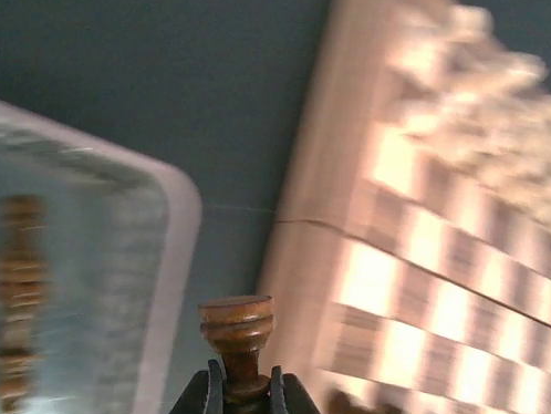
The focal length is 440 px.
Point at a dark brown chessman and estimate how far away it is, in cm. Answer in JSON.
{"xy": [20, 270], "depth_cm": 13.4}
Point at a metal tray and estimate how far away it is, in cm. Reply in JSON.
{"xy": [124, 211], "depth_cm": 16.4}
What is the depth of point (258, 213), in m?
0.197
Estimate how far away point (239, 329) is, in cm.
8.2
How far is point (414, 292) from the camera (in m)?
0.212
